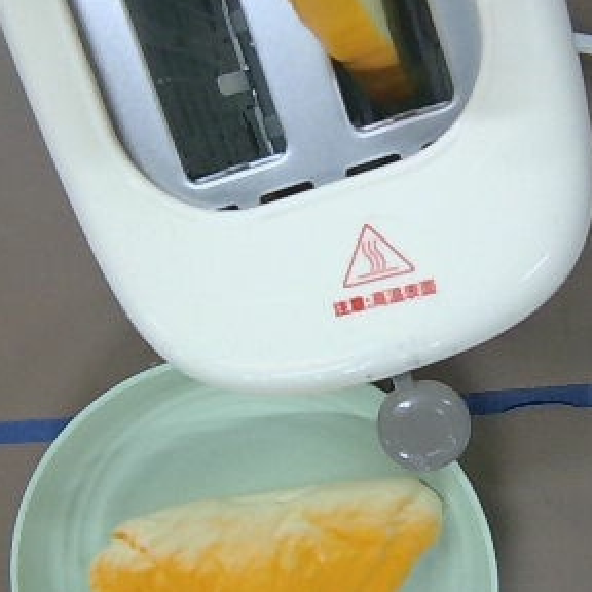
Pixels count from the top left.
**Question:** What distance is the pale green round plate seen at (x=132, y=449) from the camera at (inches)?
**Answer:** 15.6 in.

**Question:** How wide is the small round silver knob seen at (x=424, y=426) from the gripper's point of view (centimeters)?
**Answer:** 2.5 cm.

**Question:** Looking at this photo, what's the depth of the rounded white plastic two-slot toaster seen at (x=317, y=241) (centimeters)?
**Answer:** 22.5 cm.

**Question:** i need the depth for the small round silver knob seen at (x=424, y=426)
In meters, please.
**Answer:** 0.247 m.

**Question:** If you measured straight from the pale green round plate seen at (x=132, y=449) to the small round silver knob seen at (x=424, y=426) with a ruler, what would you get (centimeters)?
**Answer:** 19.4 cm.

